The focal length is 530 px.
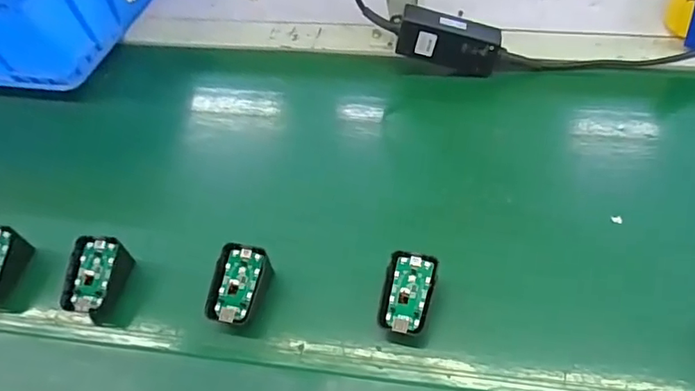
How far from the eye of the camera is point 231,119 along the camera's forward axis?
2.185 ft

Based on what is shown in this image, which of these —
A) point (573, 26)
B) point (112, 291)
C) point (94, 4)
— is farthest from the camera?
point (94, 4)

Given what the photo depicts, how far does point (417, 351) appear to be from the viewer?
0.45m

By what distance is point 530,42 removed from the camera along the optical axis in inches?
24.20

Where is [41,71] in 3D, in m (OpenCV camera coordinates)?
(-0.361, -0.149, 0.730)

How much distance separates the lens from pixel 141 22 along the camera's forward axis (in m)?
0.82

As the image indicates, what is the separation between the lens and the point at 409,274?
1.500 ft

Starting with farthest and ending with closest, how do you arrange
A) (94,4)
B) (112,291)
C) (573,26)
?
1. (94,4)
2. (573,26)
3. (112,291)

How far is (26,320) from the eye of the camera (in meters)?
0.56

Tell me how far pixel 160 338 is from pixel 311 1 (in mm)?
488

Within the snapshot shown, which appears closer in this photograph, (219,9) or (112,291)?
(112,291)

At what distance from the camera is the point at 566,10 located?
0.67 metres

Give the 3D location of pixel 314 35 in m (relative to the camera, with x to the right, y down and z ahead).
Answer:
(-0.036, -0.208, 0.727)

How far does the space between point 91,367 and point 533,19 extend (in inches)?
24.24

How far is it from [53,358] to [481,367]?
367 millimetres

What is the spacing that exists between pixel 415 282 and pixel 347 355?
86 mm

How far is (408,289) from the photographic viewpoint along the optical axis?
452 mm

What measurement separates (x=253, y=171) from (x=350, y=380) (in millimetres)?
285

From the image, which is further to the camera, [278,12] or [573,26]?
[278,12]

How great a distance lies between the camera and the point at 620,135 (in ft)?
1.76

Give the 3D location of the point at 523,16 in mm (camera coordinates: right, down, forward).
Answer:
(233, -232, 676)

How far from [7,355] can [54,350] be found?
0.04 meters
